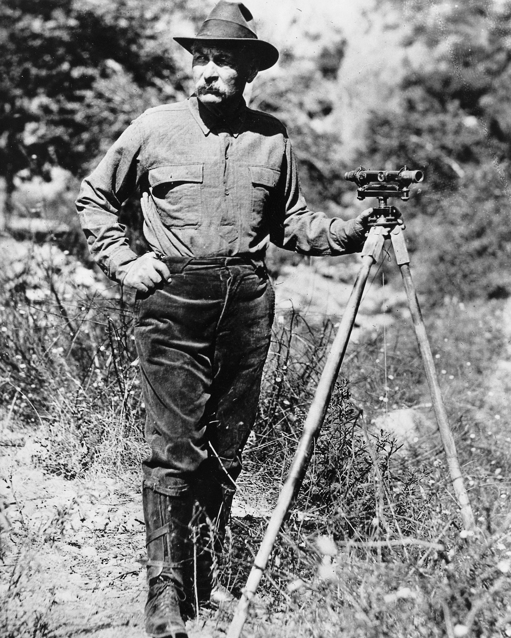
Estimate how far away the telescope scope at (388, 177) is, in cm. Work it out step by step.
Edge pixels: (344, 177), (423, 176)
Actual span ≈ 29.0 cm
Apparent span = √((423 − 344)² + (177 − 176)²) = 79 px
Focal length ≈ 700 px
Distance = focal length × actual span ÷ apparent span = 700 × 29.0 ÷ 79 = 257.0 cm
